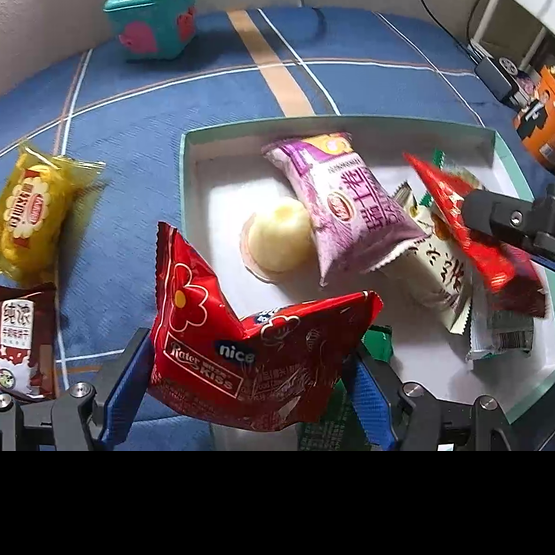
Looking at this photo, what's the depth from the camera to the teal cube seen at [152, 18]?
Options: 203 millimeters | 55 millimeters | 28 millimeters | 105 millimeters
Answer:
203 millimeters
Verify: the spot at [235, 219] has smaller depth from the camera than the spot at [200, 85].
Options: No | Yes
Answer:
Yes
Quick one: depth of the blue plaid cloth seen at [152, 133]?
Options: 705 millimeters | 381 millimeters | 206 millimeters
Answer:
206 millimeters
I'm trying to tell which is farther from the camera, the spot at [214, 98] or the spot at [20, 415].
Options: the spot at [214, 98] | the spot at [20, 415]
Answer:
the spot at [214, 98]
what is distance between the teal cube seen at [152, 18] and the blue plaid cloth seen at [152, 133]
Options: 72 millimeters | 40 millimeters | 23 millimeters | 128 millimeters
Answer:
128 millimeters
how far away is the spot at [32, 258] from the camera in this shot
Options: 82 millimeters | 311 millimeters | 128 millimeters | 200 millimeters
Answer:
128 millimeters
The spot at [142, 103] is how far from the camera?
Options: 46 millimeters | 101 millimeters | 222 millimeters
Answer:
222 millimeters
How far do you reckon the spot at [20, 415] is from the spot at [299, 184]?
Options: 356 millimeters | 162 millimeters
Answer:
162 millimeters
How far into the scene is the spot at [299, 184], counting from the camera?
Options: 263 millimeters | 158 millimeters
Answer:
158 millimeters
